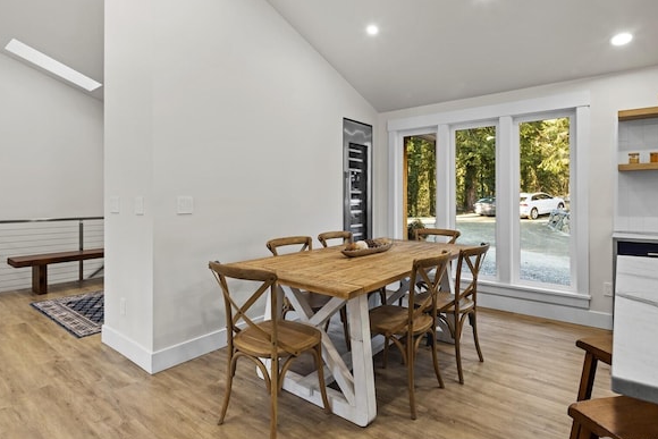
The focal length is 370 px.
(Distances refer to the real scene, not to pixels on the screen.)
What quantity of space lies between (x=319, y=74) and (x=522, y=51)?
78.6 inches

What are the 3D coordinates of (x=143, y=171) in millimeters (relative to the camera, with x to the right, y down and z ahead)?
(-1337, -344, 2698)

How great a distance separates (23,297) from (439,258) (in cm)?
520

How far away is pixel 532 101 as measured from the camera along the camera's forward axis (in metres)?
3.75

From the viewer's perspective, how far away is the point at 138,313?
279 centimetres

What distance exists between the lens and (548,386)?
2351 mm

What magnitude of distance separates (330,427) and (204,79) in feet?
8.51

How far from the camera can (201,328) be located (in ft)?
9.70

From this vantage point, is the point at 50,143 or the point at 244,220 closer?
the point at 244,220

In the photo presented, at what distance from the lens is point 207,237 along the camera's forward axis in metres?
2.96

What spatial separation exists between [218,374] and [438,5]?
3339 mm

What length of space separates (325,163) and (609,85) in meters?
2.81

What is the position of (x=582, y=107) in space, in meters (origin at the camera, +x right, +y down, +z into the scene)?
(2.41, -1.07, 3.46)

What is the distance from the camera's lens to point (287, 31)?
12.0ft

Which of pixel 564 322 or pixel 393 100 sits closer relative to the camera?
pixel 564 322

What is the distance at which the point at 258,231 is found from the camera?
3.37 meters

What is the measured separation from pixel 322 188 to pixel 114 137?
2021 mm

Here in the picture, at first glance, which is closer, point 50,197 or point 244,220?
point 244,220

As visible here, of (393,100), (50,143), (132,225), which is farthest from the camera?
(50,143)

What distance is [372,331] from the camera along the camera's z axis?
7.15ft

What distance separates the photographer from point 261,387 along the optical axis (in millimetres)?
2416

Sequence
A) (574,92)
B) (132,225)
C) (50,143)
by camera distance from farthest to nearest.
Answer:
(50,143) → (574,92) → (132,225)

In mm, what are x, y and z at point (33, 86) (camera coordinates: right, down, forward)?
(-4234, -1903, 5404)
